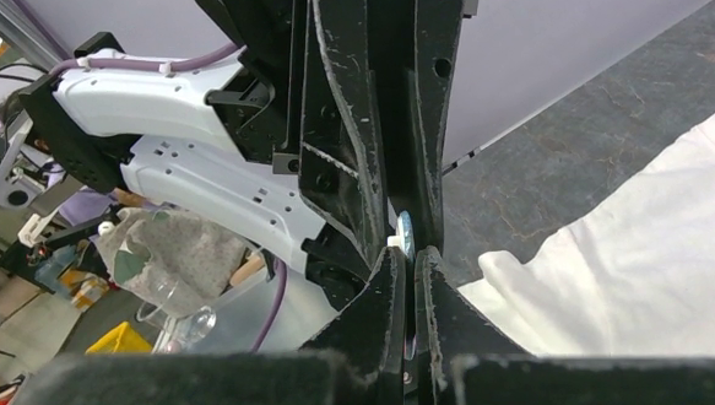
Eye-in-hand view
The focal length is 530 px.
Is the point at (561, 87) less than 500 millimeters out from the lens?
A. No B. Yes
A.

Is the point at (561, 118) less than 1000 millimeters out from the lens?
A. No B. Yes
B.

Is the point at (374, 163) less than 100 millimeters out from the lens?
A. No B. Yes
A.

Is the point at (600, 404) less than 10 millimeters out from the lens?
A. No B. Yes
A.

